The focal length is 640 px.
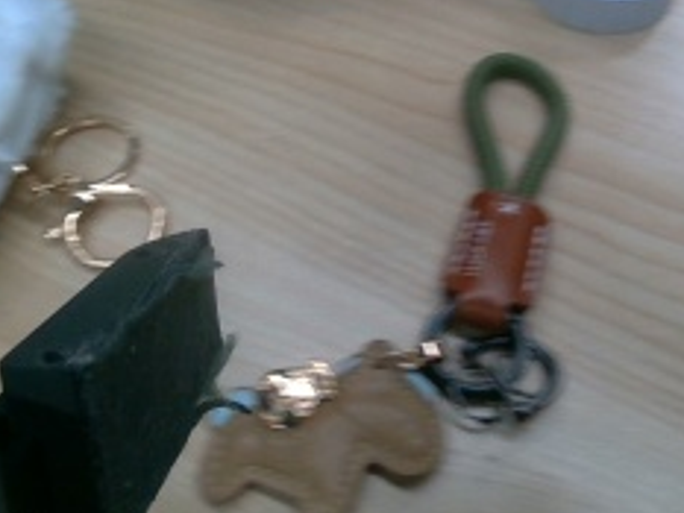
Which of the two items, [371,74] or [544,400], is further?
[371,74]

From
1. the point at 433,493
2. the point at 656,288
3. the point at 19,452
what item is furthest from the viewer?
the point at 656,288

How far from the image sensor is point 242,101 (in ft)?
0.716

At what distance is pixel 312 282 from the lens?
181 millimetres

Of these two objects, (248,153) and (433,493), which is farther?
(248,153)

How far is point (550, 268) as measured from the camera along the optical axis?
177 mm

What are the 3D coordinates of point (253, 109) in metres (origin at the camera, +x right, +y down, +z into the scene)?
(-0.029, -0.049, 0.216)

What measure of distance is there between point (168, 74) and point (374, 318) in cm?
11.8

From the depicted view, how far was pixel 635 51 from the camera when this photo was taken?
21.8 centimetres

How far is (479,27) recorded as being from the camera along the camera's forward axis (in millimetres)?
229

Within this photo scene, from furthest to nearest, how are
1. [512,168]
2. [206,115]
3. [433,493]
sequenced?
1. [206,115]
2. [512,168]
3. [433,493]

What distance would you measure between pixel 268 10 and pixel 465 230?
0.407ft

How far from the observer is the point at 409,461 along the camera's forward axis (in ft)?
0.498

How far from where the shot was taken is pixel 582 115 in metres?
0.204

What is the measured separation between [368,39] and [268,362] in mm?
125

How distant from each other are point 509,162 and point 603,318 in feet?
0.191

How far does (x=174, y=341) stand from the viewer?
0.268ft

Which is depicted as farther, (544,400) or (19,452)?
(544,400)

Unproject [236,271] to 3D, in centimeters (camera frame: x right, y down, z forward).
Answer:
(-2.9, 0.4, 18.5)

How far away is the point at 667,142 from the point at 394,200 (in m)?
0.092

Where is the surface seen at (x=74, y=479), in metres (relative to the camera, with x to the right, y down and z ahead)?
(-0.026, 0.022, 0.068)

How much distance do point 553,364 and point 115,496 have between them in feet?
0.387

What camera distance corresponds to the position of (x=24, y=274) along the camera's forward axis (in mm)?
191
